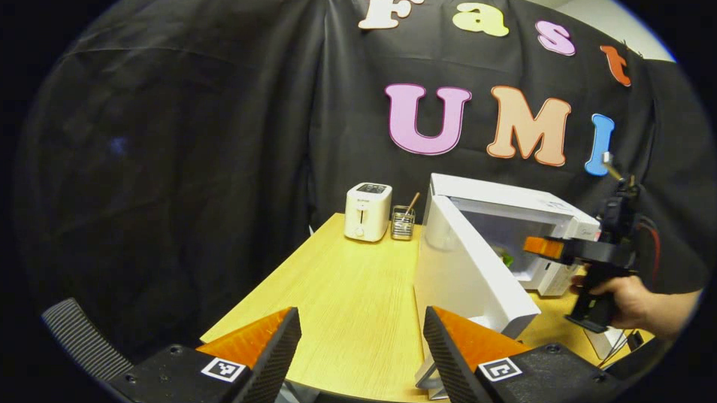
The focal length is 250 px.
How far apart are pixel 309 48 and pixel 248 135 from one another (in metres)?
0.472

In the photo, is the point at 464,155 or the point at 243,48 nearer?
the point at 243,48

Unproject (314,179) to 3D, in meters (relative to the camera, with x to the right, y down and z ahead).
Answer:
(-0.175, -0.100, 0.938)

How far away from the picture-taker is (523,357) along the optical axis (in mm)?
58

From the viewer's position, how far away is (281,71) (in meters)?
0.655

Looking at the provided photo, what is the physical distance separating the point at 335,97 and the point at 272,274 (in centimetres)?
74.0

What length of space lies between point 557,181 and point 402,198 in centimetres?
66.0

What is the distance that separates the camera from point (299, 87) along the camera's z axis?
75.6 centimetres

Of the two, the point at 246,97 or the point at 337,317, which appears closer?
the point at 337,317

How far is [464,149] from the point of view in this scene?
2.604ft

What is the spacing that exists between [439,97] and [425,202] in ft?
1.507

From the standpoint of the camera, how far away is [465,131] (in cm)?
77.0

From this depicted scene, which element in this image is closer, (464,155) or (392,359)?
(392,359)

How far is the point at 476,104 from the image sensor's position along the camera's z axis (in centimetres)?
72.5

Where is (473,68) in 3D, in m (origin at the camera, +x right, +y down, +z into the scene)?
(0.417, -0.559, 0.684)

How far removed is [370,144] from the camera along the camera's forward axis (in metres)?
0.891

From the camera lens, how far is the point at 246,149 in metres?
0.625

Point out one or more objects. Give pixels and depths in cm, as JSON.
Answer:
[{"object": "white toaster", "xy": [367, 212], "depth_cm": 67.7}, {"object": "table", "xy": [349, 292], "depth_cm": 46.4}, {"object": "microwave", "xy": [521, 213], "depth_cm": 40.2}]
